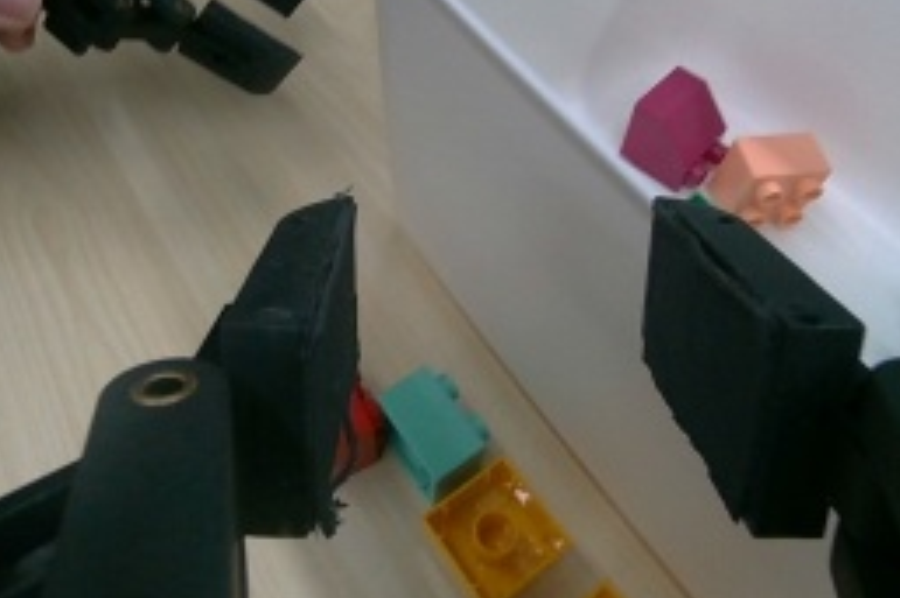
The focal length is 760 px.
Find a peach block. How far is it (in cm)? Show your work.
Location: (768, 176)
Edge pixels: (725, 150), (816, 196)
Span in the image = sqrt((816 - 725)^2 + (196 - 150)^2) = 102 px
Physical span ≈ 3.7 cm
Distance from the camera = focal length * physical span / span in the image = 760 * 3.7 / 102 = 27.6 cm
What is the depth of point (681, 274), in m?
0.089
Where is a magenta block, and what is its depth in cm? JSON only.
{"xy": [674, 127], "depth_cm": 29.2}
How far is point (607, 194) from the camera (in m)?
0.136
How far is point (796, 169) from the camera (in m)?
0.276
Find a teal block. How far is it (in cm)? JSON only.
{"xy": [442, 424], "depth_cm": 22.6}
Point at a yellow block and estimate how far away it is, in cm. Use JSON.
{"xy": [495, 529], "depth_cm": 22.4}
